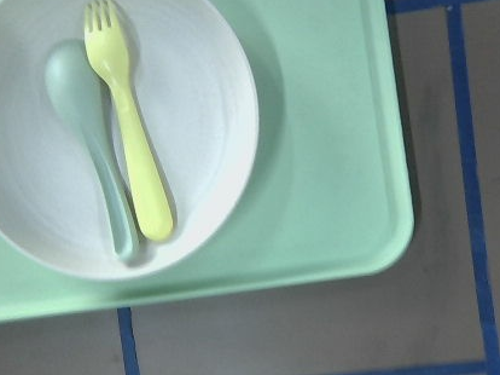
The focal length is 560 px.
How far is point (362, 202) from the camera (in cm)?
36.6
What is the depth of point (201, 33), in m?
0.36
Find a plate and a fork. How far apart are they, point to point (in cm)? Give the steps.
Plate: pixel (28, 172), depth ≈ 37.3 cm
Fork: pixel (103, 34), depth ≈ 35.8 cm
Difference across the image ≈ 10.3 cm
Depth difference = 37.3 − 35.8 = 1.5 cm
Distance = √(difference across the image² + depth difference²) = √(10.3² + 1.5²) = 10.4 cm
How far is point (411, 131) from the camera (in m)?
0.36
